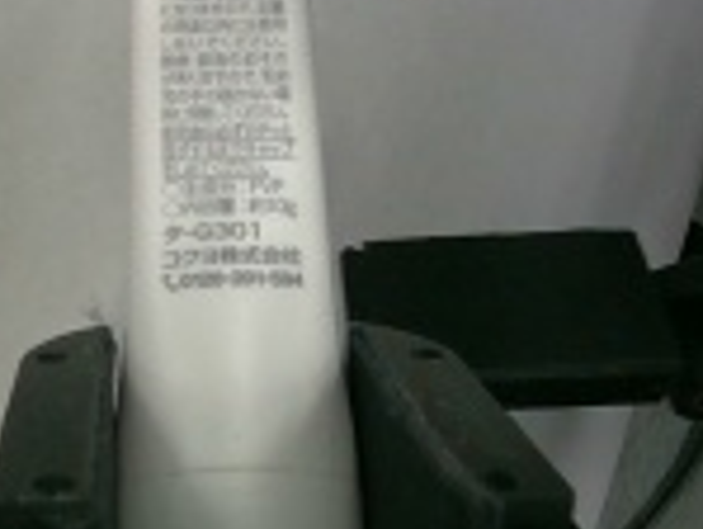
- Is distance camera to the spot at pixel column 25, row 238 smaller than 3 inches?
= No
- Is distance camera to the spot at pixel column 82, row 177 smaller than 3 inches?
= No
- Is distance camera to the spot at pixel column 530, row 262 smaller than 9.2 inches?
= Yes
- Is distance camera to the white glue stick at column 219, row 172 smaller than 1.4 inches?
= No
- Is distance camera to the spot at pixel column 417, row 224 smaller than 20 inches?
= Yes
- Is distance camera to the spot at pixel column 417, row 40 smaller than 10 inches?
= Yes
